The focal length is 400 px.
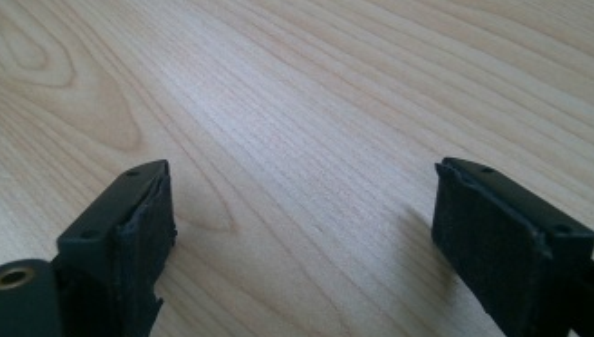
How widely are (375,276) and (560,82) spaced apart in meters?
0.10

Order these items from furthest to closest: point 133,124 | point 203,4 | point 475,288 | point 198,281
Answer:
point 203,4 → point 133,124 → point 198,281 → point 475,288

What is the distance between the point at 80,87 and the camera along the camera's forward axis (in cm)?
12.4

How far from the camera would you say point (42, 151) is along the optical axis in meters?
0.11

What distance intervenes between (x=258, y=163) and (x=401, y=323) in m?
0.06

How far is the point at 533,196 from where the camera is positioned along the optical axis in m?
0.07

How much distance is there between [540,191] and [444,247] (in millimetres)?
39

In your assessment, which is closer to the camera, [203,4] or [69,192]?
[69,192]

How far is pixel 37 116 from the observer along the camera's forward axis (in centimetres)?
11.8

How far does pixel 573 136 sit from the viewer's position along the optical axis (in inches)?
4.97

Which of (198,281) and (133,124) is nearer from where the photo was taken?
(198,281)

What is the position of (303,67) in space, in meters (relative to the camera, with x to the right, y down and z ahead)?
(0.002, -0.034, 0.134)

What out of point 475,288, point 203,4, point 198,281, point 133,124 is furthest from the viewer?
point 203,4

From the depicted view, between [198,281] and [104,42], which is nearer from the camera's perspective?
[198,281]

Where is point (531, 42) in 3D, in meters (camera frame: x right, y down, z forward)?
(0.084, -0.045, 0.145)

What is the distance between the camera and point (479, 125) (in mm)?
126

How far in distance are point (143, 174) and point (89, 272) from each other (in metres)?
0.03

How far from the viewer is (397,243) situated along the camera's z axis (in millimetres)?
107

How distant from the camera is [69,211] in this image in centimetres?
10.5

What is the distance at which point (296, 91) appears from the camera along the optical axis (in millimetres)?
129

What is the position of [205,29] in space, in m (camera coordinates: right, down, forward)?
(-0.033, -0.050, 0.140)

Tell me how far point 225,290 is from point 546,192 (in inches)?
3.68

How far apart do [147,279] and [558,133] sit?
12.6cm
